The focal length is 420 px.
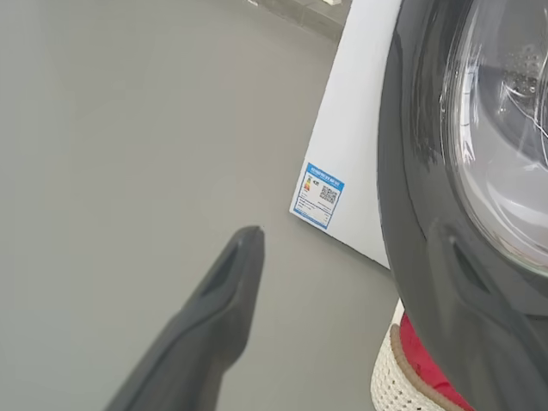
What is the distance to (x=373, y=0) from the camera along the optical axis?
1.716ft

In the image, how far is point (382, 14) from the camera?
1.709 ft

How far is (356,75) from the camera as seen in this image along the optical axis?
611mm

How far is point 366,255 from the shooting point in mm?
765
